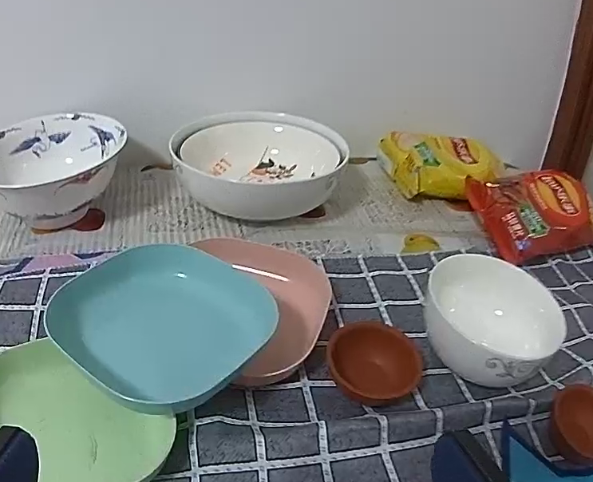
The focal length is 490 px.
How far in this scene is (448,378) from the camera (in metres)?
0.371

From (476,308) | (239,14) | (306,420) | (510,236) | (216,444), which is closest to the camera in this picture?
(216,444)

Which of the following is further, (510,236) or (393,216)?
(393,216)

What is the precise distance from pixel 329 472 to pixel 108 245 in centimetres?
31.0

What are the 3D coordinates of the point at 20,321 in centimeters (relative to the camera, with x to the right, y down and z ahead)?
(-22.2, 6.2, 34.8)

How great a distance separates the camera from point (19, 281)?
383 millimetres

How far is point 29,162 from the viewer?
52.3 centimetres

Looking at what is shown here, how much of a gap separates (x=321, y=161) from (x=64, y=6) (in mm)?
358

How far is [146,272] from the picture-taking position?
37.0cm

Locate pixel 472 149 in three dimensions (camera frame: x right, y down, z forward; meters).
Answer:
(0.241, -0.127, 0.635)

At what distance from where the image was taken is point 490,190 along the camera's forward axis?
0.528 m

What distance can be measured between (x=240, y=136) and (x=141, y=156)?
0.132m

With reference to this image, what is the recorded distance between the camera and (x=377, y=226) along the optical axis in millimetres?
544

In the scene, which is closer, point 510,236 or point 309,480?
point 309,480

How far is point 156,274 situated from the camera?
37.2 centimetres

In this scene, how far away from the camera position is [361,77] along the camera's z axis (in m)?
0.634

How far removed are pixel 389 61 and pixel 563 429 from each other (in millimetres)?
502

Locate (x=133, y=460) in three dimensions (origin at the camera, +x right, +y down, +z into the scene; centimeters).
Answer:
(-10.0, 13.6, 27.3)

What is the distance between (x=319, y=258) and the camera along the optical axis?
18.48 inches

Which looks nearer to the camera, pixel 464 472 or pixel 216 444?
pixel 464 472

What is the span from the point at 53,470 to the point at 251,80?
0.495 metres

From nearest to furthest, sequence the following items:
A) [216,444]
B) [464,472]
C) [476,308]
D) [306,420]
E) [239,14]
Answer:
[464,472] → [216,444] → [306,420] → [476,308] → [239,14]

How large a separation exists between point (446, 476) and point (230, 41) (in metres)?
0.562
